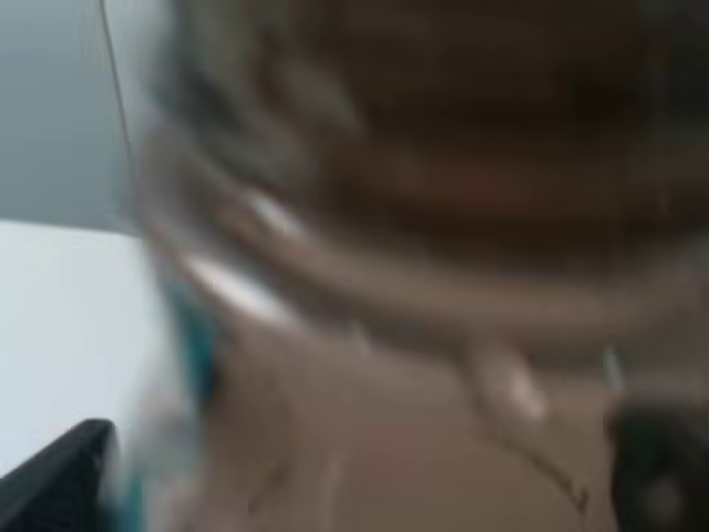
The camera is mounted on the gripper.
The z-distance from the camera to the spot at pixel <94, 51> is 40.1 centimeters.
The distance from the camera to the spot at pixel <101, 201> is 48.1 centimeters.
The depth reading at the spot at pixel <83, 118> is 43.4 centimeters.
